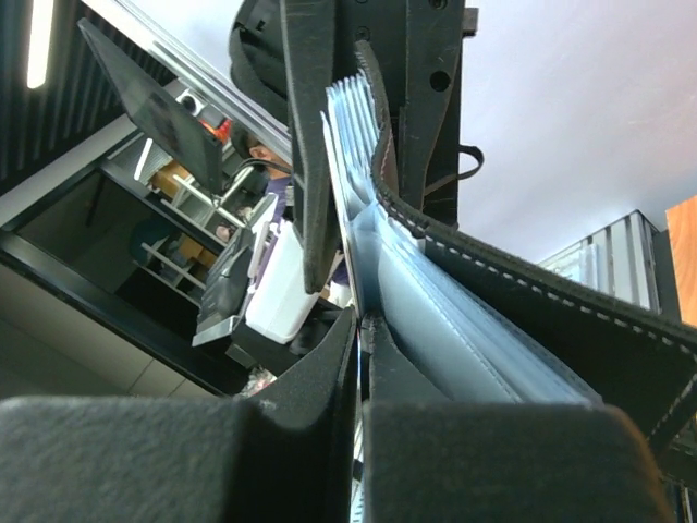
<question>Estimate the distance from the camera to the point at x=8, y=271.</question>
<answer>The depth of the point at x=8, y=271 is 3.747 metres.</answer>
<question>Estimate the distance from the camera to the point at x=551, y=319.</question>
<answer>The depth of the point at x=551, y=319 is 0.085 metres.</answer>
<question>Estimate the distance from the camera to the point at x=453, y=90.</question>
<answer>The depth of the point at x=453, y=90 is 0.179 metres.</answer>
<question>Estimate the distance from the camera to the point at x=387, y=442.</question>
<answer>The depth of the point at x=387, y=442 is 0.032 metres.</answer>
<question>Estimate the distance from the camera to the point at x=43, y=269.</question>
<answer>The depth of the point at x=43, y=269 is 3.760 metres.</answer>
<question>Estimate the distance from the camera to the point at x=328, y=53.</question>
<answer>The depth of the point at x=328, y=53 is 0.177 metres.</answer>
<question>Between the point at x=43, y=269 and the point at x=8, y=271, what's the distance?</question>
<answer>Measured in 3D, the distance from the point at x=43, y=269 to the point at x=8, y=271 is 0.247 metres.</answer>
